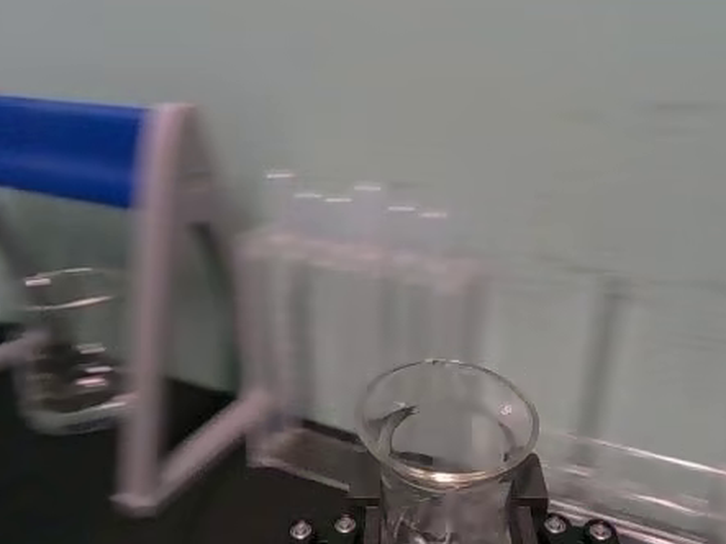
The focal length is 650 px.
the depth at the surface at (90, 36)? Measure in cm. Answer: about 55.7 cm
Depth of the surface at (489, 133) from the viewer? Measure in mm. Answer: about 411 mm
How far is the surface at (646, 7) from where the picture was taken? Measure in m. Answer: about 0.343 m
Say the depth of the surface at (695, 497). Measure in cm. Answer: about 40.1 cm
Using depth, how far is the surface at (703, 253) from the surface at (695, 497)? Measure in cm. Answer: about 16.2 cm
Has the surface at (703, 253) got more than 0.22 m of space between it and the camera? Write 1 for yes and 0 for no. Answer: 1
